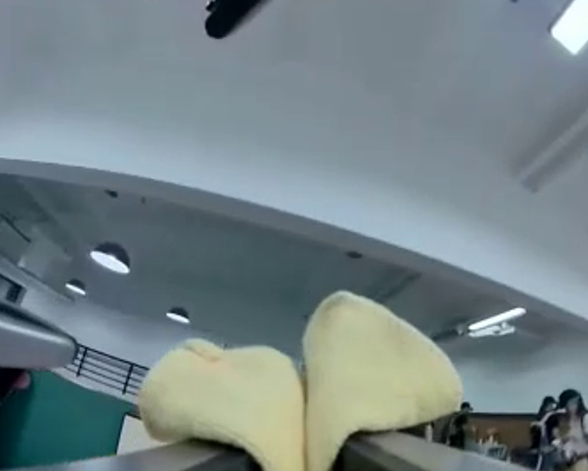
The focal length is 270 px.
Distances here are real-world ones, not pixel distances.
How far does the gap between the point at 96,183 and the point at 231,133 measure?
0.937 meters

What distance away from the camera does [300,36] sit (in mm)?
1978

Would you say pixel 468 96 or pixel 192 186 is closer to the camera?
pixel 192 186

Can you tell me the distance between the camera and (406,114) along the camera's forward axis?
2212 mm

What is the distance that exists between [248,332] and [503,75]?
514.1cm

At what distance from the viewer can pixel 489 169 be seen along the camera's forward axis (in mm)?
2117

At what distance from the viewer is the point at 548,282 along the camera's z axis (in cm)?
165.0

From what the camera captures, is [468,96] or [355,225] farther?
[468,96]

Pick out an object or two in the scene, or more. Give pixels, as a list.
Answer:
- yellow cloth [309, 365]

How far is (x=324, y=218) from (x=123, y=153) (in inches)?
52.32

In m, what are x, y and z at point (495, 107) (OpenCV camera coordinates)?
(1.677, -1.173, 1.905)

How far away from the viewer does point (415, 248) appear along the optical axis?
155.0cm

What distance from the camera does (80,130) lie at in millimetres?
1634

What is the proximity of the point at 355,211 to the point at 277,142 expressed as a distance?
684 millimetres

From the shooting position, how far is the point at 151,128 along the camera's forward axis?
1684 mm

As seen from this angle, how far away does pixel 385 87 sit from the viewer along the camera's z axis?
2121 millimetres

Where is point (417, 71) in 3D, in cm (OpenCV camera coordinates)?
(96.2, -136.4, 194.6)
